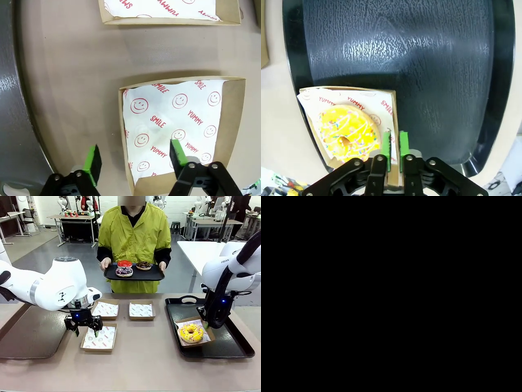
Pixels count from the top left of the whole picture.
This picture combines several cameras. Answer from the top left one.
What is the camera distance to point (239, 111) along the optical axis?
0.140 m

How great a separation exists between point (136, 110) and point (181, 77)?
2.37 inches

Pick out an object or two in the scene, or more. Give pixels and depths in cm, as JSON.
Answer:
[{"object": "empty lined box", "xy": [181, 123], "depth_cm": 16.8}, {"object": "dark grey tray", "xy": [10, 102], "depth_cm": 14.5}]

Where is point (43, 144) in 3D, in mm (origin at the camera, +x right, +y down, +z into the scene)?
(-112, 59, 166)

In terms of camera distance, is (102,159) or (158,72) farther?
(102,159)

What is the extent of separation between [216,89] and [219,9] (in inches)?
3.75

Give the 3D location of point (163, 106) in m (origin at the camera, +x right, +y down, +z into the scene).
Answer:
(0.036, 0.009, 0.160)

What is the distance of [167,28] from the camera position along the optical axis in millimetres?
136

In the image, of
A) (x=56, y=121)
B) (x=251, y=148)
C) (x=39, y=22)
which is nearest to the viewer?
(x=39, y=22)

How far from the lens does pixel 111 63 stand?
5.68 inches

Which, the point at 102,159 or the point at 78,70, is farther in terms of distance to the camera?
the point at 102,159

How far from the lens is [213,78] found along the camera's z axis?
139 mm

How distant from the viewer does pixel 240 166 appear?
0.207 meters

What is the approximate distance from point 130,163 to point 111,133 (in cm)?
4.9

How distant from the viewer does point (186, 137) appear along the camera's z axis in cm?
17.4

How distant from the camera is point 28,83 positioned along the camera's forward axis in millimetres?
143

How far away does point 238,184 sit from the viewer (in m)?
0.227

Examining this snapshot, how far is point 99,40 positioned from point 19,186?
29.0cm
